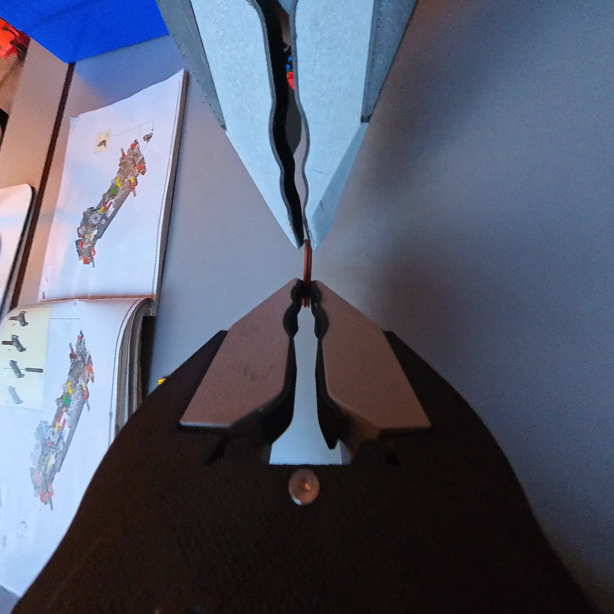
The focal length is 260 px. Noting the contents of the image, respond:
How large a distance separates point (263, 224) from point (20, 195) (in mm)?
420

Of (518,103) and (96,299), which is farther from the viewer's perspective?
(96,299)

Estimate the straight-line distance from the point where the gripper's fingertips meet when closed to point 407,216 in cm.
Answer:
8.3

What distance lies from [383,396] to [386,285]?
10.8cm

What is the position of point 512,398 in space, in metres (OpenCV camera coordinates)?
(0.107, 0.048, 0.135)

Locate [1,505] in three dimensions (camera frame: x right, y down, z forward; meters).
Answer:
(-0.303, 0.197, 0.255)

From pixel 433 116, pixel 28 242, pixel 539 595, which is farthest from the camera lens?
pixel 28 242

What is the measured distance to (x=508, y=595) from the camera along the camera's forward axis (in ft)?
0.125

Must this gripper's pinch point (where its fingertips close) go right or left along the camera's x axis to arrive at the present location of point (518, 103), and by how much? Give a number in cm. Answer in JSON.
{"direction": "right", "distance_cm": 13.0}

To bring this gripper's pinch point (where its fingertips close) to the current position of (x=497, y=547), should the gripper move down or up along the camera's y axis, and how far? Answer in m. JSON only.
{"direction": "down", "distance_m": 0.055}

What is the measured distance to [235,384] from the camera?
0.075 meters

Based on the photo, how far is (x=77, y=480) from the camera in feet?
0.723

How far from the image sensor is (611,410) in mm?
120

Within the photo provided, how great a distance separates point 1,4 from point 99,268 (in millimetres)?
373

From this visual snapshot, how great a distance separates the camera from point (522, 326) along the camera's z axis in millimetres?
138

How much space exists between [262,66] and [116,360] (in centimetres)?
22.2

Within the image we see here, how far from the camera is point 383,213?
177mm

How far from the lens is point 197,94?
0.894ft

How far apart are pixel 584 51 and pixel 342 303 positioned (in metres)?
0.212

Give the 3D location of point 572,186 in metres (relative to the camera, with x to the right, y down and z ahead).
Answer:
(0.146, -0.066, 0.141)

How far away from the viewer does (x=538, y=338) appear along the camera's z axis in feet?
0.443

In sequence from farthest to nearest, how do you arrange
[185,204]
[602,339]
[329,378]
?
[185,204] > [602,339] > [329,378]

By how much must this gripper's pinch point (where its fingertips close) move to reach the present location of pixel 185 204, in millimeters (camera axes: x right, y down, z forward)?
(-118, -84, 98)

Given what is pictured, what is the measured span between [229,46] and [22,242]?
0.448 metres

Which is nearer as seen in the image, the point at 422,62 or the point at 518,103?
the point at 518,103

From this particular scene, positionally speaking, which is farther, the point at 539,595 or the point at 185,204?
the point at 185,204

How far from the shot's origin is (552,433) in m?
0.126
